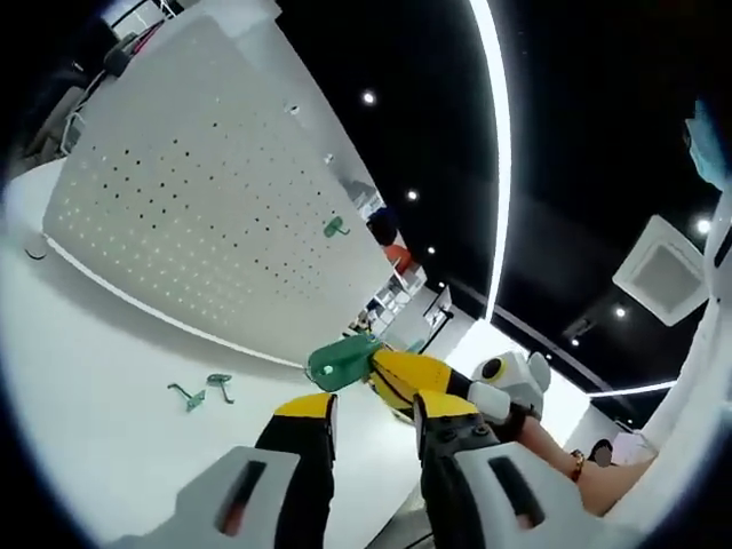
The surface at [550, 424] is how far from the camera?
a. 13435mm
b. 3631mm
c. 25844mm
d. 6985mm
b. 3631mm
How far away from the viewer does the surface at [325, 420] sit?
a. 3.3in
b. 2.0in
a. 3.3in
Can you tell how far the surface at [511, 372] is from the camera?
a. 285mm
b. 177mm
b. 177mm
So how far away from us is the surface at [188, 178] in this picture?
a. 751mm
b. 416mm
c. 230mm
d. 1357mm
c. 230mm
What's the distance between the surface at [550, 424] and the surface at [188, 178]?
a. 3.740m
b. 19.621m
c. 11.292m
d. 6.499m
d. 6.499m
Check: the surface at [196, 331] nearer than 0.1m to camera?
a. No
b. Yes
a. No
